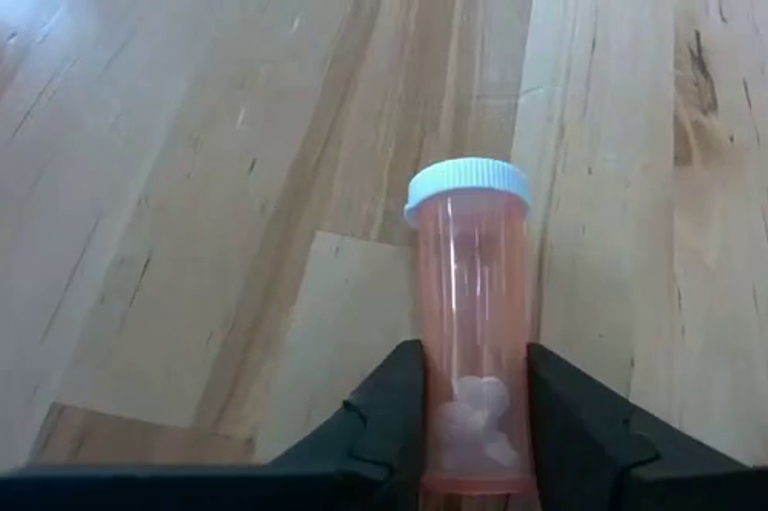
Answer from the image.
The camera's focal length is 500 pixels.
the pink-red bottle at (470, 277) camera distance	92 mm.
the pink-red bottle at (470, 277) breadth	21 mm.
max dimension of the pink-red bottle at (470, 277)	61 mm.
